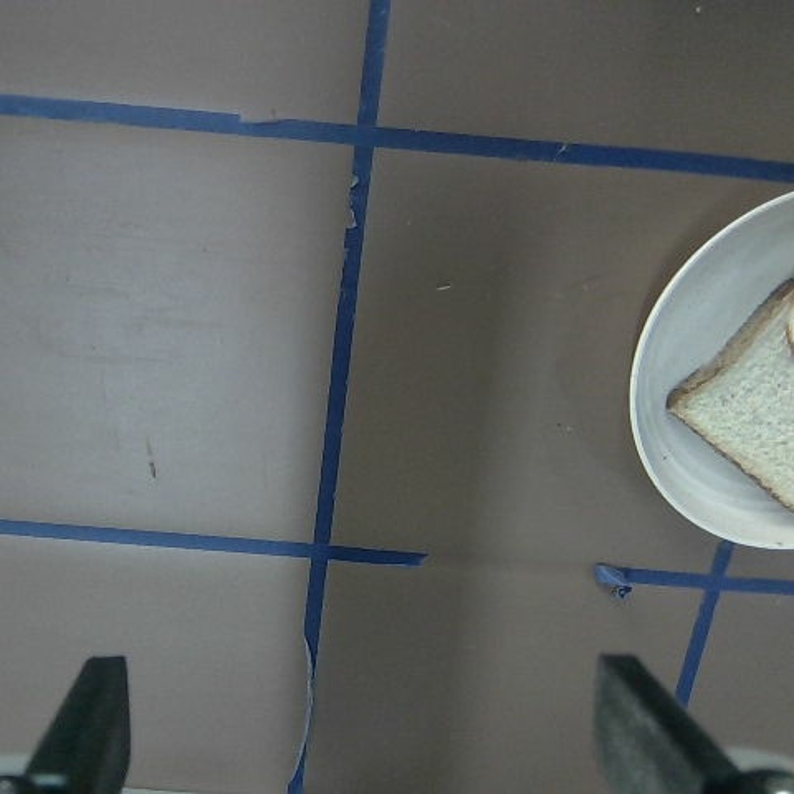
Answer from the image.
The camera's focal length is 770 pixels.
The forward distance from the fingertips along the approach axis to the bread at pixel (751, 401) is 25 cm.
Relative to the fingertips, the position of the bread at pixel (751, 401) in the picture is higher.
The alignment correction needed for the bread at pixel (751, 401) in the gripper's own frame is 23 cm to the right and 3 cm up.
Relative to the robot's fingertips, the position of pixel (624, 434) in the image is higher.
